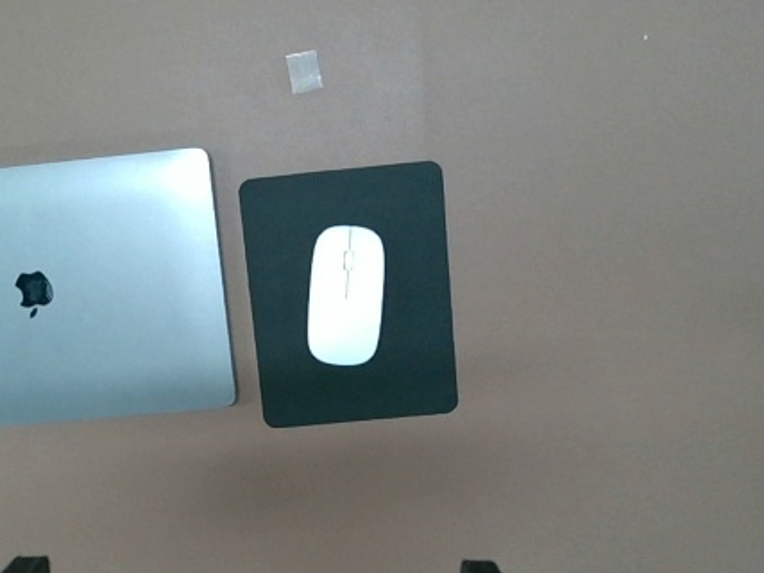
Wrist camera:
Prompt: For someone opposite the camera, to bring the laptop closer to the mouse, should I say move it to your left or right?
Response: left

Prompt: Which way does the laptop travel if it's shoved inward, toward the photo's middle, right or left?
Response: right

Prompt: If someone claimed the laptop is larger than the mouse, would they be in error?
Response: no

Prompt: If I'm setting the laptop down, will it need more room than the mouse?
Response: yes

